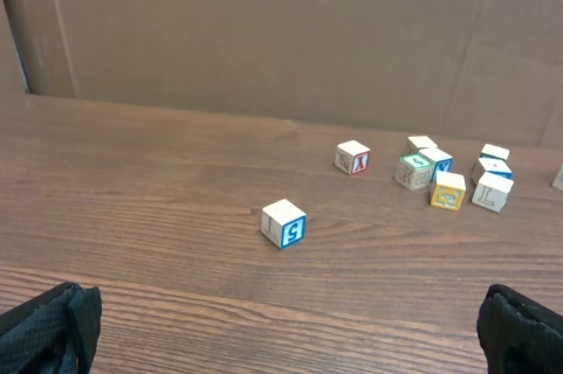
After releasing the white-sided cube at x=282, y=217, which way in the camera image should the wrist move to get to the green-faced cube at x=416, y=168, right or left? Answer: Right.
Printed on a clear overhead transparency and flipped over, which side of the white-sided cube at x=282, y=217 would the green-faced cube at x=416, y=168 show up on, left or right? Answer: Left.
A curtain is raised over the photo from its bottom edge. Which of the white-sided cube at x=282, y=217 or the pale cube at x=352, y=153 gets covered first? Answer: The white-sided cube.
